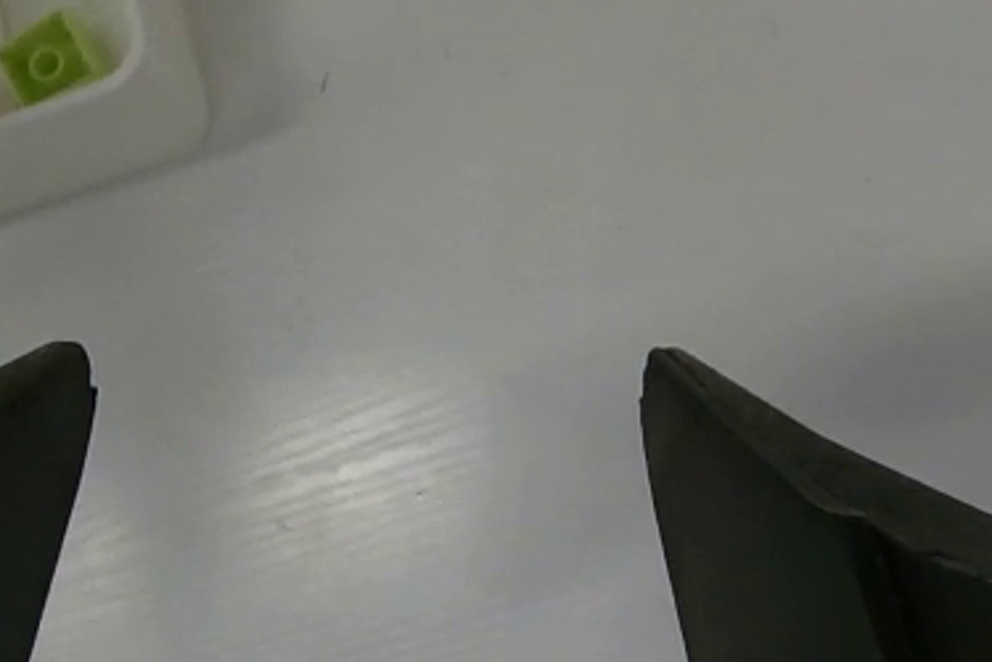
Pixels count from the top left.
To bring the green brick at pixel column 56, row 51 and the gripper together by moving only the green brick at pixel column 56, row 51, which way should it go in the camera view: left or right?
right

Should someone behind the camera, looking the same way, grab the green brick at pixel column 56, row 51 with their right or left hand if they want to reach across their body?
right

